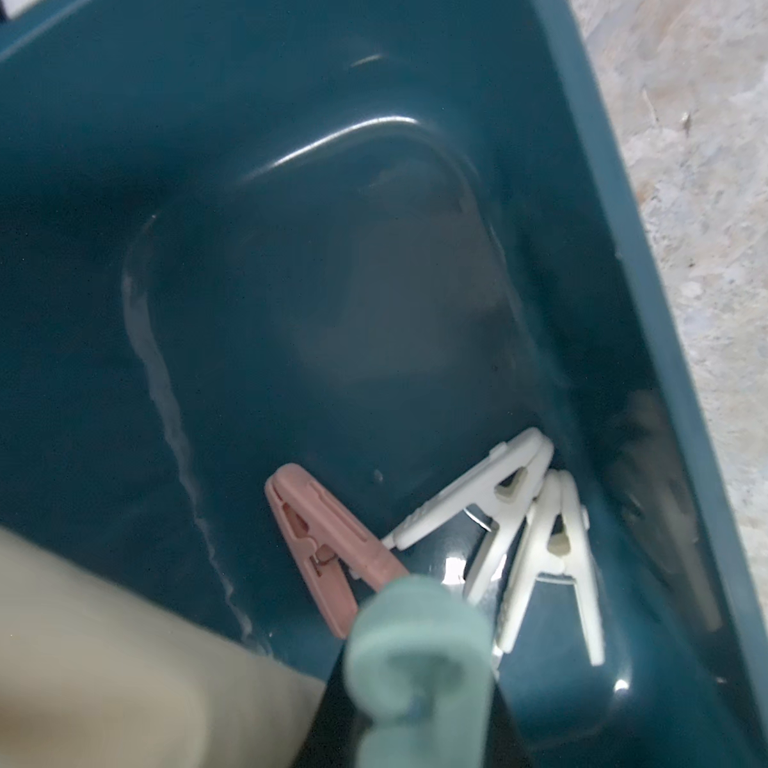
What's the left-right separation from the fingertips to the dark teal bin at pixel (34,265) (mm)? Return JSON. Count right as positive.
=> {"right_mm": -116}
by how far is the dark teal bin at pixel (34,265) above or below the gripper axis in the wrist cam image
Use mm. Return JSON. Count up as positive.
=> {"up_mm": 61}
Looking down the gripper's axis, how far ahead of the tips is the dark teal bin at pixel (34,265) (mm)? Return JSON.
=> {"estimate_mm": 65}
